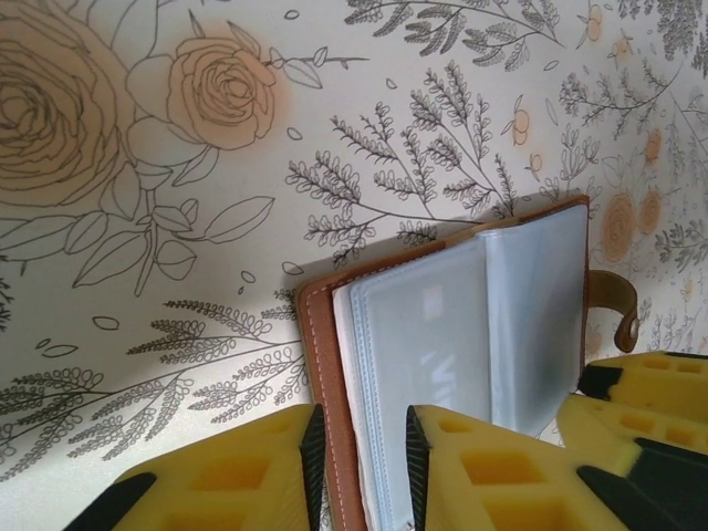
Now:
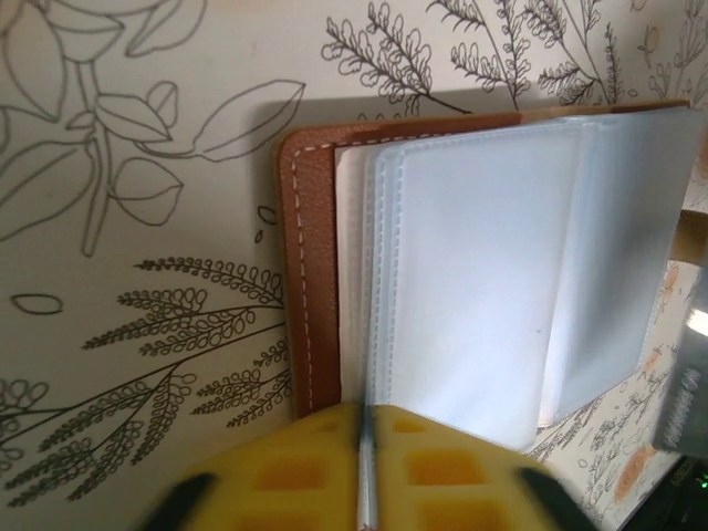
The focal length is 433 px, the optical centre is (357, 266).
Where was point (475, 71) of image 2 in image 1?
[392, 187]
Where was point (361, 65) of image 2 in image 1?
[311, 186]
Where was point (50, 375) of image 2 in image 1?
[105, 369]
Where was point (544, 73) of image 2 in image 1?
[448, 187]
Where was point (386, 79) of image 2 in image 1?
[328, 194]
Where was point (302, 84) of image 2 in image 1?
[273, 198]
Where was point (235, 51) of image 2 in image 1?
[232, 181]
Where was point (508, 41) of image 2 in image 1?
[416, 168]
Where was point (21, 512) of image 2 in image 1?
[74, 462]
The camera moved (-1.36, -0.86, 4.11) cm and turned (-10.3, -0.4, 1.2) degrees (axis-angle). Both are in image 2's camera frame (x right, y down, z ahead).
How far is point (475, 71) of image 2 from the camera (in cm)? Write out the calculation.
Same point in image 1: (392, 187)
Lens distortion: small
Corrected for the turn = (392, 187) rotated by (10.3, 0.4, -1.2) degrees = (394, 102)
Shift in x = 394 - 475 = -81 px
Pixels from centre = 394 - 357 = 37 px
Depth = (focal length · move right - pixels from centre · move ahead) / shift = (433 · (-1.36) - 37 · 4.11) / (-81) = (-588.88 - 152.07) / (-81) = -740.95 / (-81) = 9.1 cm
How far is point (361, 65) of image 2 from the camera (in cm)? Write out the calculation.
Same point in image 1: (311, 186)
Lens distortion: small
Corrected for the turn = (311, 186) rotated by (10.3, 0.4, -1.2) degrees = (309, 103)
Shift in x = 309 - 361 = -52 px
Pixels from centre = 309 - 357 = -48 px
Depth = (focal length · move right - pixels from centre · move ahead) / shift = (433 · (-1.36) - (-48) · 4.11) / (-52) = (-588.88 - (-197.28)) / (-52) = -391.6 / (-52) = 7.5 cm
